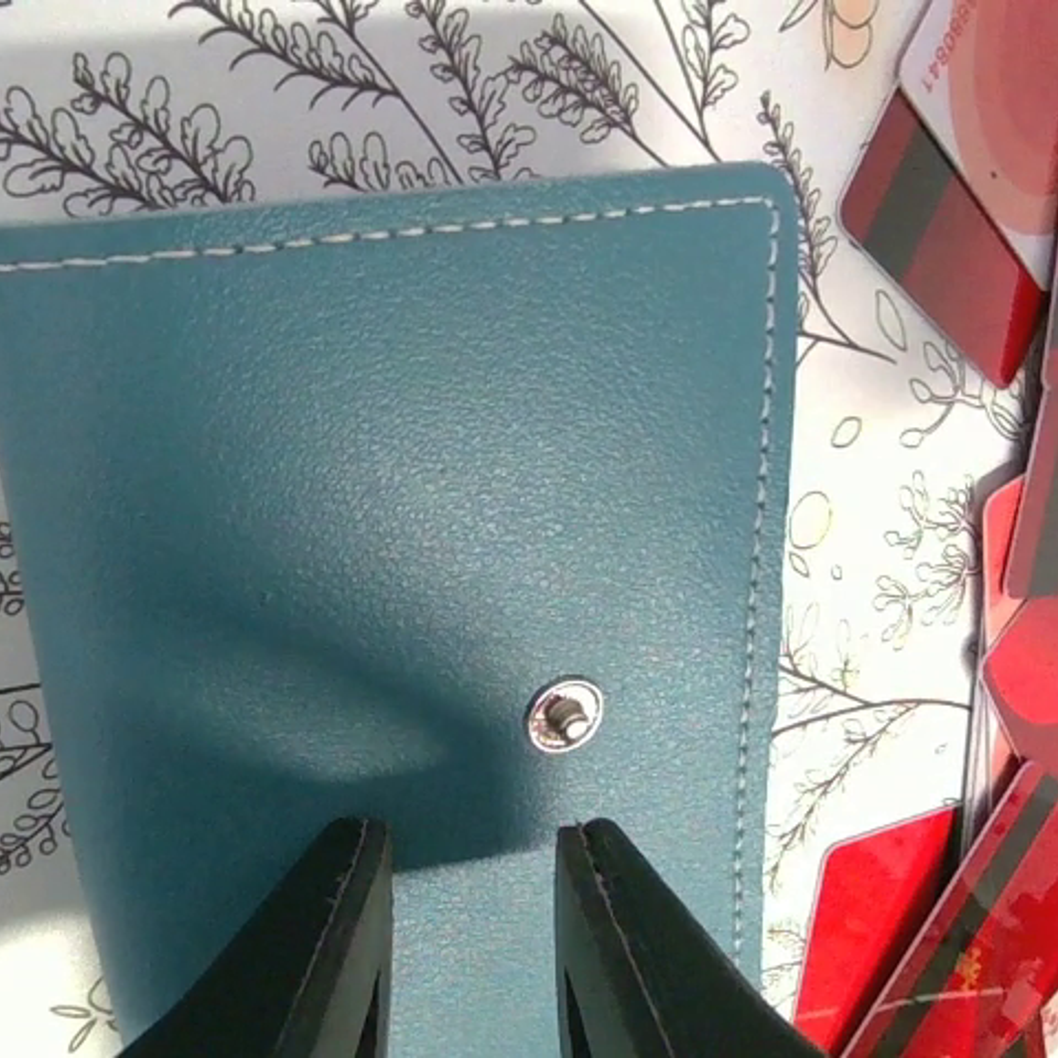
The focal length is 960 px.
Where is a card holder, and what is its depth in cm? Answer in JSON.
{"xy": [393, 419], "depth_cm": 7.7}
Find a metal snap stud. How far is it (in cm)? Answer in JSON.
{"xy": [567, 706], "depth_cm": 9.4}
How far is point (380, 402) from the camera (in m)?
0.08
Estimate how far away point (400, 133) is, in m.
0.09
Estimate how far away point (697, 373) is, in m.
0.08
